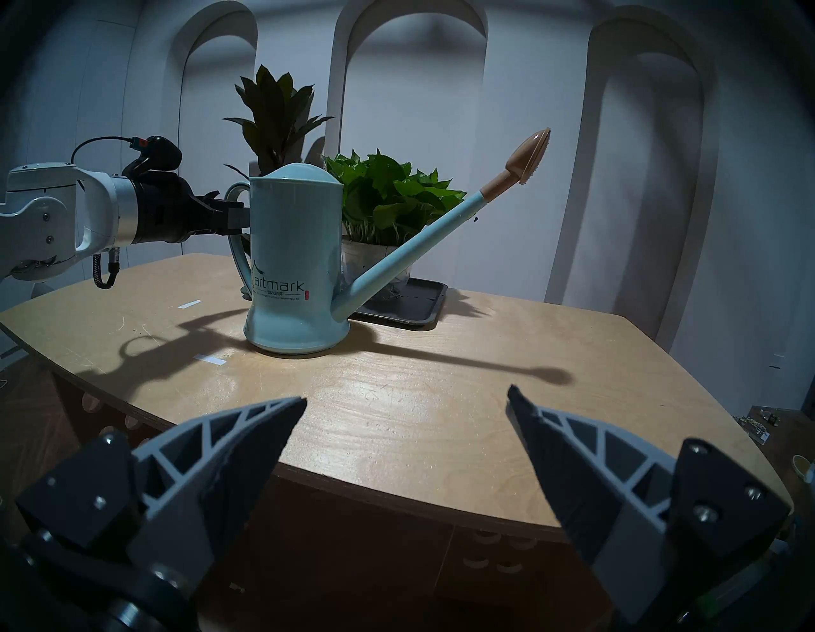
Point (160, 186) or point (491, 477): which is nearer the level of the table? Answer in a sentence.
It's point (491, 477).

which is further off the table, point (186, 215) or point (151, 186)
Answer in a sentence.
It's point (151, 186).

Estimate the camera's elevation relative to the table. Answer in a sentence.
The camera is at 19.9 centimetres.

